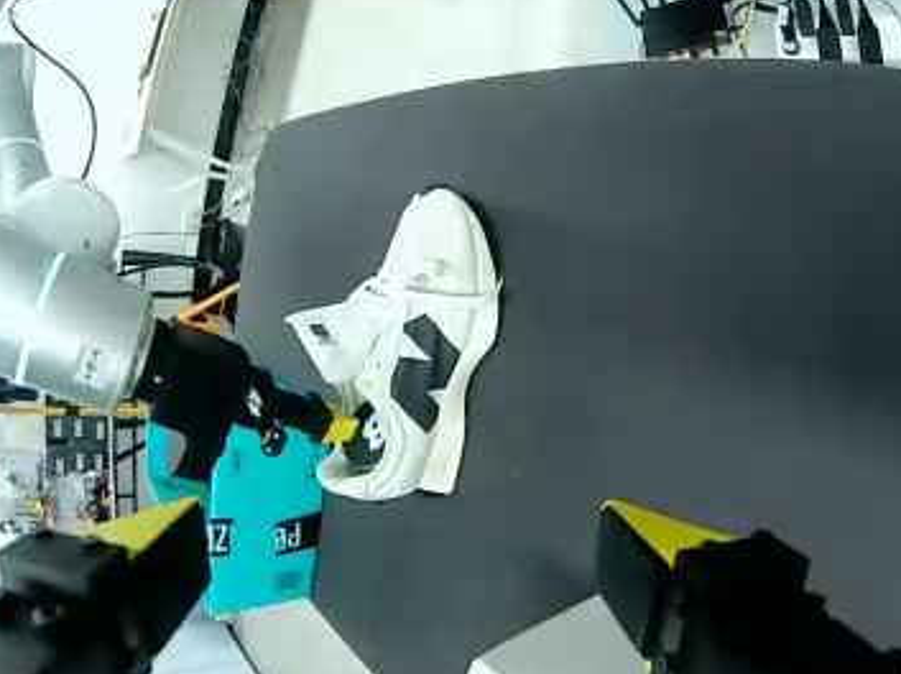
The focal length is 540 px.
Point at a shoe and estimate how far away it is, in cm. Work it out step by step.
Location: (402, 345)
Endpoints: (316, 365), (497, 330)
Size in the image = sqrt((497 - 316)^2 + (365 - 330)^2) = 184 px
Actual size: about 15.6 cm
Distance = focal length * actual size / size in the image = 540 * 15.6 / 184 = 45.8 cm
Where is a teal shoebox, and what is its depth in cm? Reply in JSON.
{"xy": [261, 501], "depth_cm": 62.5}
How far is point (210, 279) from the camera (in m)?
3.31
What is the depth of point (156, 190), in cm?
304.9
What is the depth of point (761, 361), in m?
0.28
